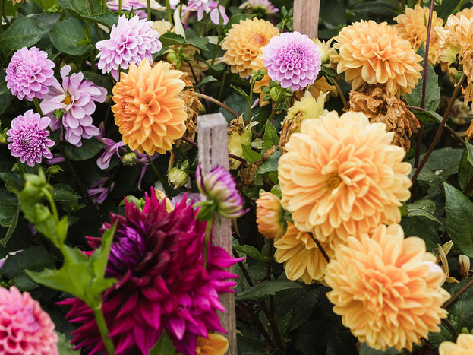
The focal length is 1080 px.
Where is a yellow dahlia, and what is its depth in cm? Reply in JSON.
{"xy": [342, 177], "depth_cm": 104.0}
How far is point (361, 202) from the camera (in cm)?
105.5
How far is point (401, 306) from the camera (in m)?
1.001
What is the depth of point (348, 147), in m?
1.045
